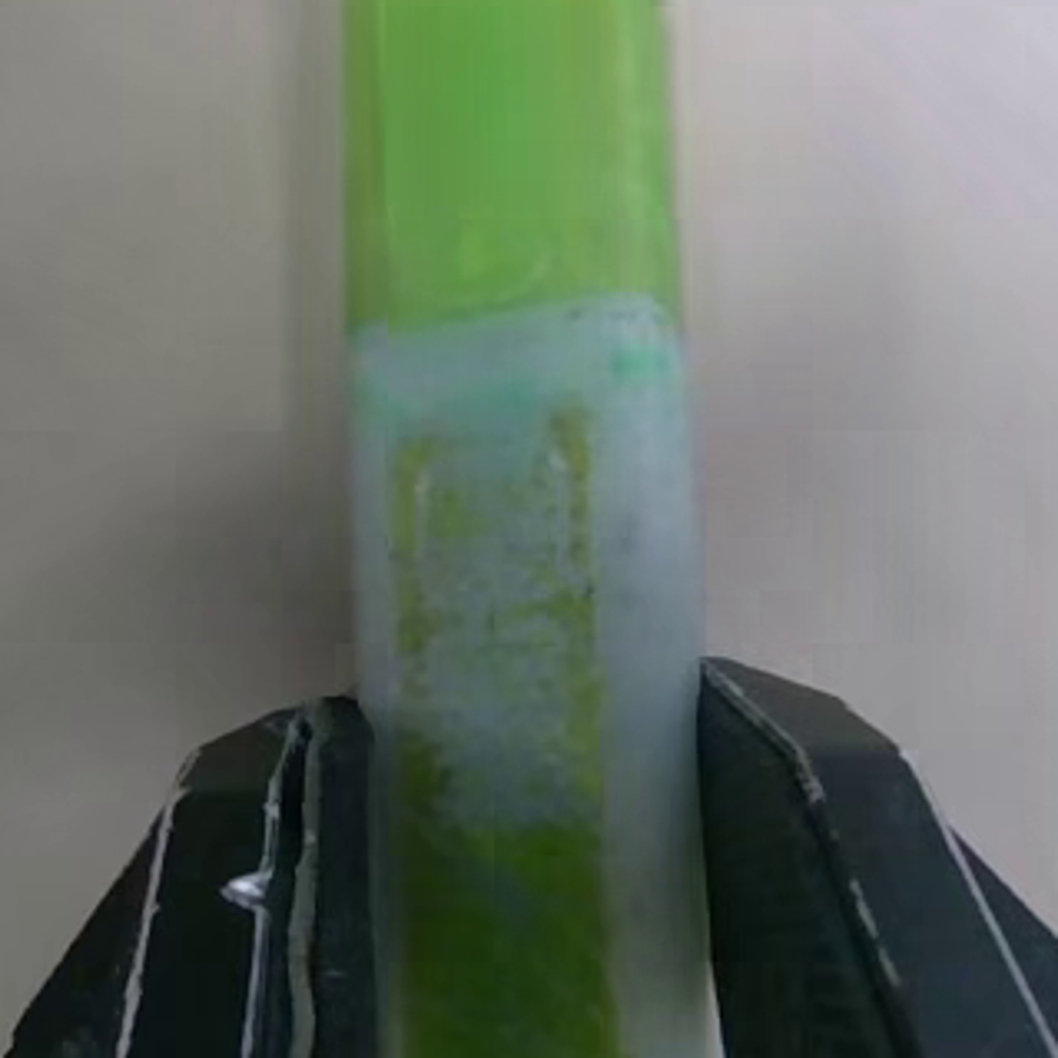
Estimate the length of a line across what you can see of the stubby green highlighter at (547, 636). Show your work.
True size ≈ 2.4 cm
Edge pixels: (360, 647), (701, 628)
Size in pixels = √((701 − 360)² + (647 − 628)²) = 342 px
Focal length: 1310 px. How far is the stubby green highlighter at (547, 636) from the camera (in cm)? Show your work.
Depth = focal length × true size ÷ size in pixels = 1310 × 2.4 ÷ 342 = 9.2 cm
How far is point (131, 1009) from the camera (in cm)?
6.3
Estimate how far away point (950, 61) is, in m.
0.11
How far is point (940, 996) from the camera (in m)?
0.06
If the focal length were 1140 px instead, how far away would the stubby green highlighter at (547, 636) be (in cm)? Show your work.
Depth = focal length × true size ÷ size in pixels = 1140 × 2.4 ÷ 342 = 8.0 cm
